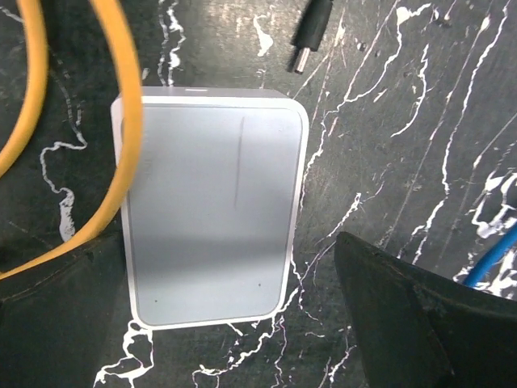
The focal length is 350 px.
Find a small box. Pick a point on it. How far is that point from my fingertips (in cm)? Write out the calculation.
Where the fingertips would meet: at (229, 239), depth ≈ 14.9 cm
Small box: at (214, 210), depth ≈ 13.5 cm
Ahead = object depth - fingertip depth = 13.5 - 14.9 = -1.4 cm
Right of the fingertips ≈ -0.6 cm
Down from the fingertips ≈ -1.3 cm
Total distance = √(ahead² + right² + down²) = √((-1.4)² + (-0.6)² + (-1.3)²) = 2.0 cm
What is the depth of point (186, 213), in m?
0.133
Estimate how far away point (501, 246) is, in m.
0.188
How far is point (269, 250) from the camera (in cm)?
14.8
